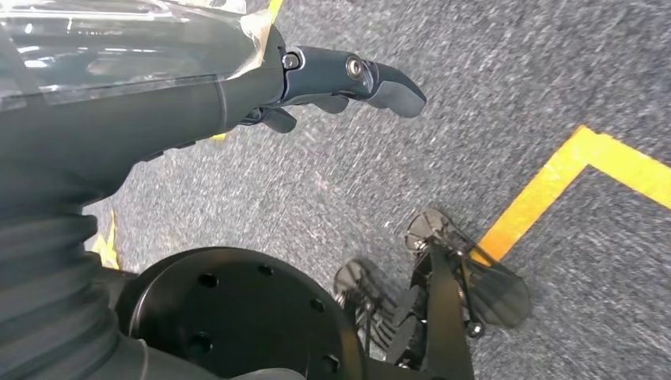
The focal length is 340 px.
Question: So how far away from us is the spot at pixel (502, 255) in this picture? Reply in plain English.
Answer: 381 mm, roughly.

